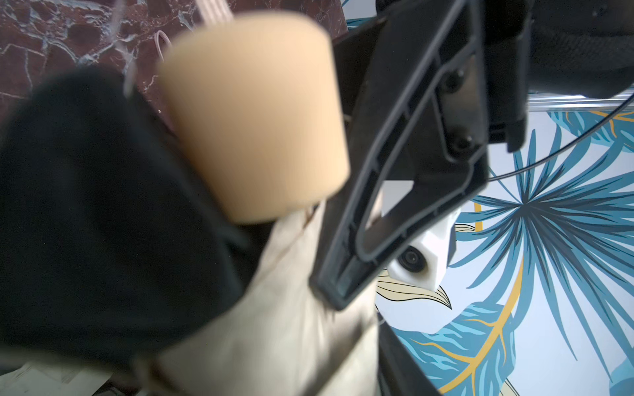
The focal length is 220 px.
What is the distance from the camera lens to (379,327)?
75mm

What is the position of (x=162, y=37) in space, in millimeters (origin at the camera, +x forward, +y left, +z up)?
(241, 162, 160)

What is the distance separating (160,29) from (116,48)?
0.052 m

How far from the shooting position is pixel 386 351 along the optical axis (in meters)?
0.068

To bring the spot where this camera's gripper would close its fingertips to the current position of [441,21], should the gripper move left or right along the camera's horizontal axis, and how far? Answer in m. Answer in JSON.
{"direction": "right", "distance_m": 0.031}

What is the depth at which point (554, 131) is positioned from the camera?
611mm

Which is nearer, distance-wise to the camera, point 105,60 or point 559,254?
point 105,60

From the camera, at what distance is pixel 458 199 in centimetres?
8.5

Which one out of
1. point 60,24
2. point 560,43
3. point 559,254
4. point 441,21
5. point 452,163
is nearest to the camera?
point 441,21

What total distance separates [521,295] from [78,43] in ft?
2.684

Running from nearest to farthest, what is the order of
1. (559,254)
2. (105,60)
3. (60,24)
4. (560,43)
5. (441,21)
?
(441,21) → (560,43) → (60,24) → (105,60) → (559,254)

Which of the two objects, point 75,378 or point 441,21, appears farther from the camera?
point 75,378

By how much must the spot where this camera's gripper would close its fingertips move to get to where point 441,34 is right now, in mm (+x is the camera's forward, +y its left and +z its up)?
(-40, -31, 88)

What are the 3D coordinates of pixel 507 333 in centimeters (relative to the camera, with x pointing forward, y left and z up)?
(48.4, -42.7, -28.1)

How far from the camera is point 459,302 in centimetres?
53.7

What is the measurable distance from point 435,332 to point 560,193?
17.58 inches

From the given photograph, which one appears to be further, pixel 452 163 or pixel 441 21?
pixel 452 163

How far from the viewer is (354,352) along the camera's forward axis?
0.063 meters

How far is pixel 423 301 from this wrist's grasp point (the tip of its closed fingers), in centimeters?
58.6

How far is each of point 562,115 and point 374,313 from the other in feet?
2.954

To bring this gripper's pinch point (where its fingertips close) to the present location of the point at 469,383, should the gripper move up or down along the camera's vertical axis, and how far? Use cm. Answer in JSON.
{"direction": "down", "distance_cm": 32.6}

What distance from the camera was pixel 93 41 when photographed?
0.672 feet

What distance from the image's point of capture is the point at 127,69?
22.7 centimetres

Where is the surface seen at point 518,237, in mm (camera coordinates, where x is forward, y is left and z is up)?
(547, -511, -97)

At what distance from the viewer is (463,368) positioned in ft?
1.602

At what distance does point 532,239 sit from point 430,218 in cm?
67.2

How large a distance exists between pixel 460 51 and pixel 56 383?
0.338 m
